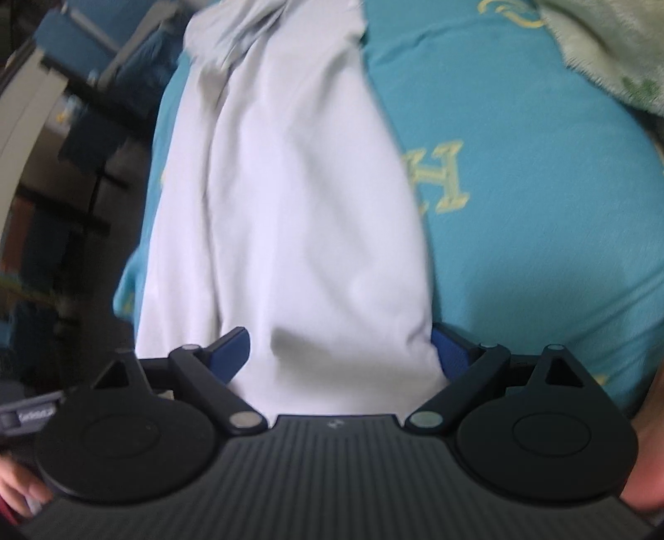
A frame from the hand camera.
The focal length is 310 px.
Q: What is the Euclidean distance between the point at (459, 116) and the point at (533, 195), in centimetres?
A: 7.3
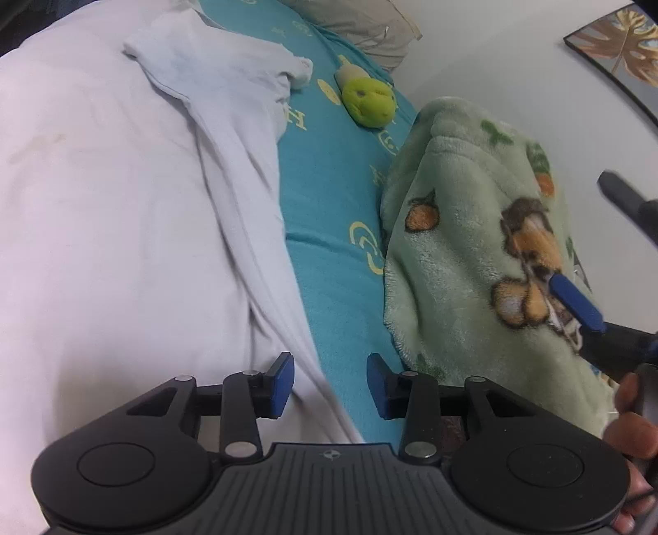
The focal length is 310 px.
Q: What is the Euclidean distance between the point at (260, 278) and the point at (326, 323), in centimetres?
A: 7.6
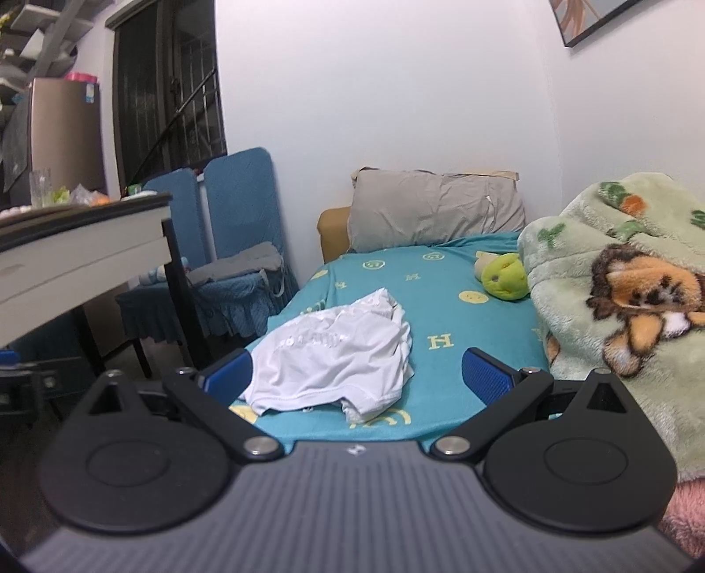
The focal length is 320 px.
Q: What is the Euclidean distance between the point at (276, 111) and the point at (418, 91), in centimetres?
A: 65.0
